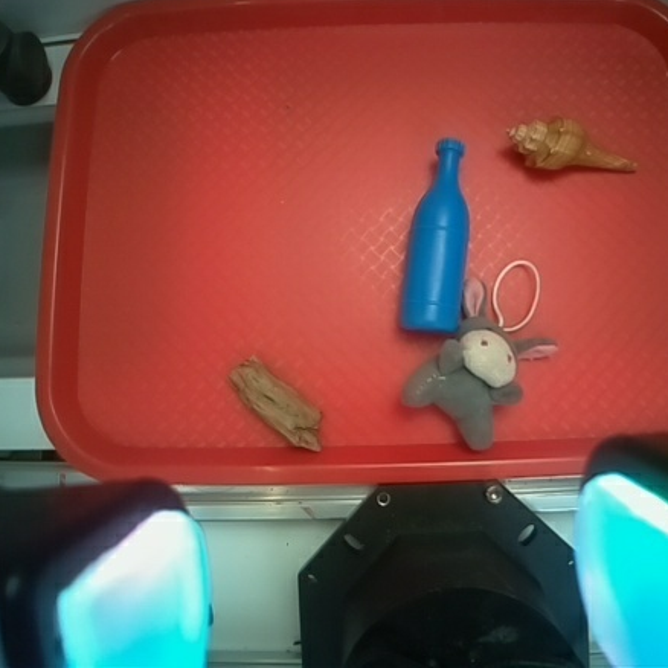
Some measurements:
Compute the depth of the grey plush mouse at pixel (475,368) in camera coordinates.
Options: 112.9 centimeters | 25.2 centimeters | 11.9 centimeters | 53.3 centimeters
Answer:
25.2 centimeters
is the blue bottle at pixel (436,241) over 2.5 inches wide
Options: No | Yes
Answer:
No
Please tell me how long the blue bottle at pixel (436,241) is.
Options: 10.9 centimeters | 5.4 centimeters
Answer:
10.9 centimeters
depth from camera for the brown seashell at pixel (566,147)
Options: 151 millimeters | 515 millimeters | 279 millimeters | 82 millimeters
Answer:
279 millimeters
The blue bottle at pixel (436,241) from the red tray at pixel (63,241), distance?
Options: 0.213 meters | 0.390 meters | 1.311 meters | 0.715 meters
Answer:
0.213 meters
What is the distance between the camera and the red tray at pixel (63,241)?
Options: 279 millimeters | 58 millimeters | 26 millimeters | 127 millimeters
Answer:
279 millimeters
